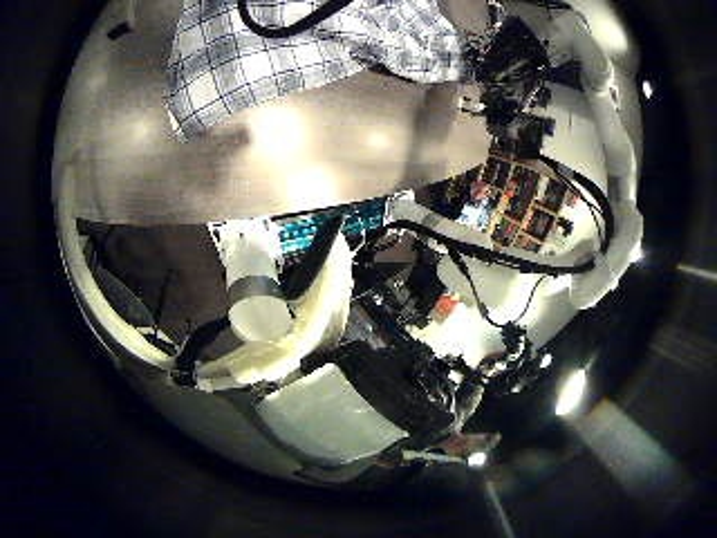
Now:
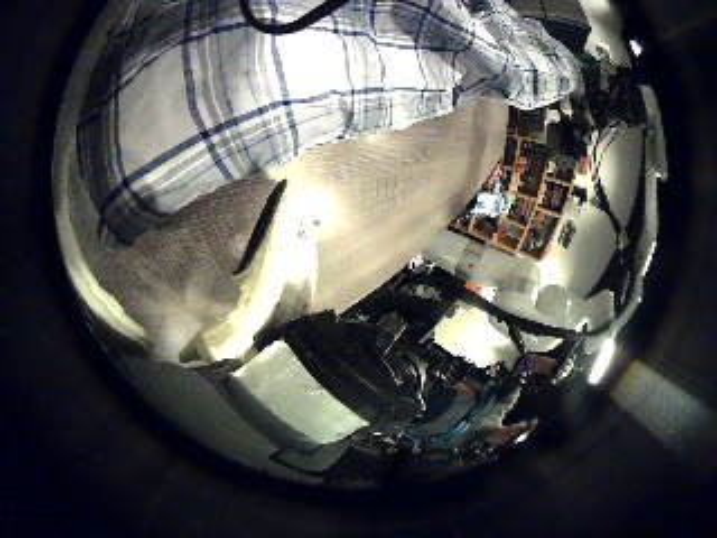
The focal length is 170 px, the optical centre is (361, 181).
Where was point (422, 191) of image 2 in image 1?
[387, 142]
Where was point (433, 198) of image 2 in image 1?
[397, 152]
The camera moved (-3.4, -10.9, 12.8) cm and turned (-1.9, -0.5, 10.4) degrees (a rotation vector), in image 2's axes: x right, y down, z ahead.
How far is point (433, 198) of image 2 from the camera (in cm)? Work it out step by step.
Match in image 1: (397, 152)
Lens distortion: small
Without the rotation = (397, 152) rotated by (1.9, 0.5, -10.4) degrees = (392, 140)
Parallax in y = 140 - 198 = -58 px
Pixels from centre = 140 - 181 = -41 px
Depth = (focal length * move down - pixels from centre * move ahead) / parallax = (170 * (-10.9) - (-41) * 12.8) / (-58) = (-1853 - (-524.8)) / (-58) = -1328.2 / (-58) = 22.9 cm
